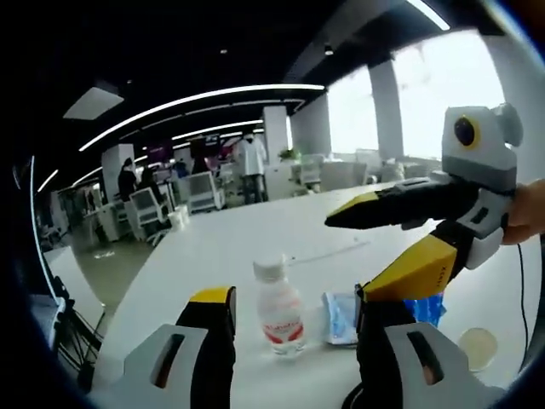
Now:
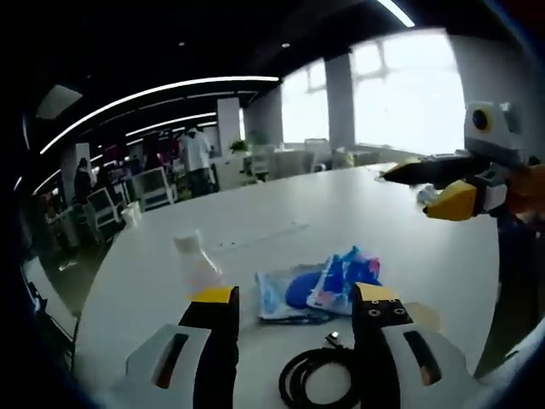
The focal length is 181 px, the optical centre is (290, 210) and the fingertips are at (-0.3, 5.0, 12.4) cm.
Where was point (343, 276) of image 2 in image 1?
[415, 301]
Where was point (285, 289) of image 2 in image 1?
[353, 311]
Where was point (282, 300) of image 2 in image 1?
[350, 323]
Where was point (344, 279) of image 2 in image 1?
[417, 307]
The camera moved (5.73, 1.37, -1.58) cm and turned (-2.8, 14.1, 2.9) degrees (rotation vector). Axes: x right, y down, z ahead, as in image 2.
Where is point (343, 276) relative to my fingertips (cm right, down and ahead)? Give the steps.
Match in image 1: (415, 301)
Lens distortion: too large to triangulate
Depth by eye ≈ 26.8 cm
Right of the camera ≈ 8.6 cm
Down from the camera ≈ 10.5 cm
Offset = (right, down, depth) − fingertips = (8.6, 10.5, 26.8) − (-0.3, 5.0, 12.4) = (8.9, 5.5, 14.4) cm
Between the fingers? no
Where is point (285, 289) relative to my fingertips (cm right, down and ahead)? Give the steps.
Match in image 1: (353, 311)
Lens distortion: too large to triangulate
Depth by eye ≈ 30.6 cm
Right of the camera ≈ -0.8 cm
Down from the camera ≈ 14.2 cm
Offset = (right, down, depth) − fingertips = (-0.8, 14.2, 30.6) − (-0.3, 5.0, 12.4) = (-0.5, 9.2, 18.2) cm
Between the fingers? no
